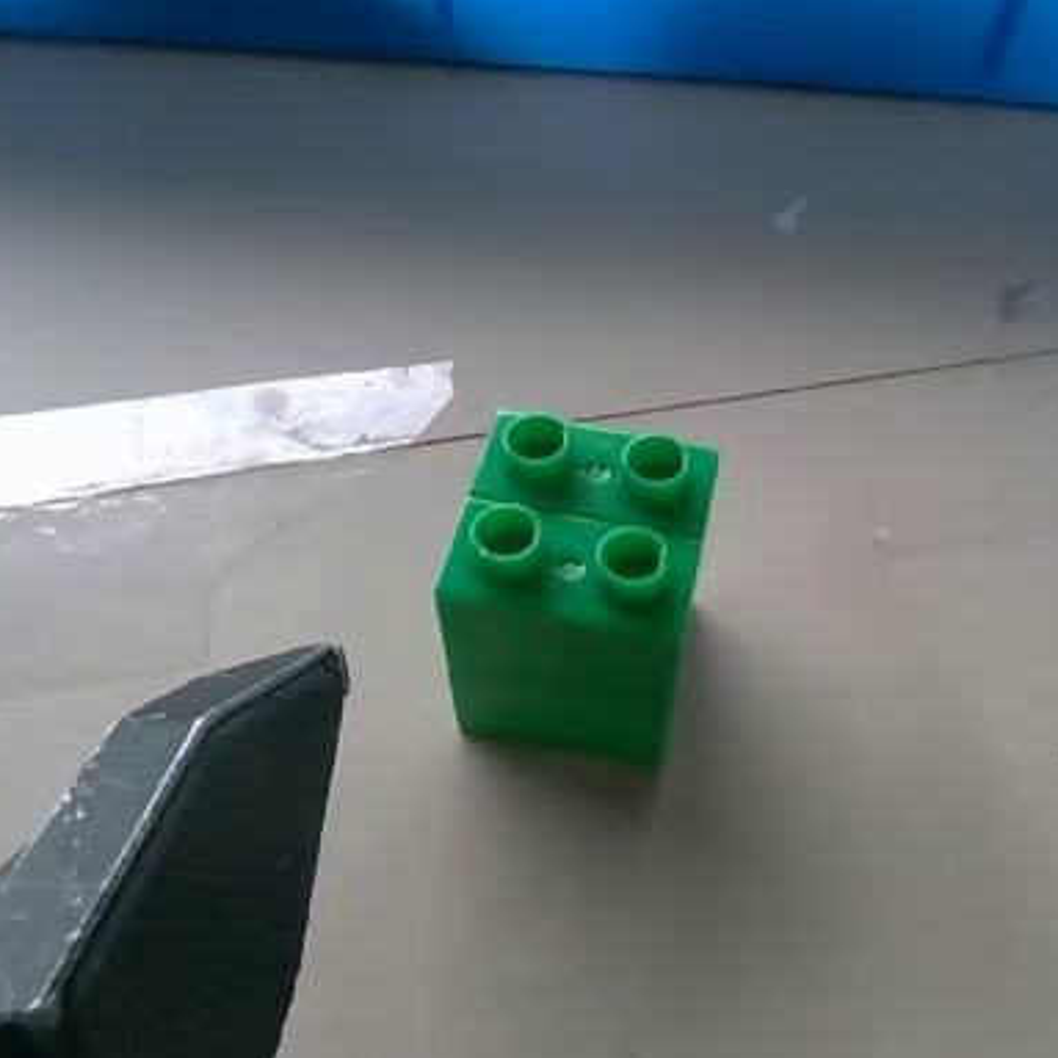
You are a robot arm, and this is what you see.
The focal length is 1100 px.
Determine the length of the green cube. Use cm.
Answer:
~4.4 centimeters
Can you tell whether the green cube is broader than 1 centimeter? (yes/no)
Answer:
Yes
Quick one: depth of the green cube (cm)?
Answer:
~12.4 centimeters
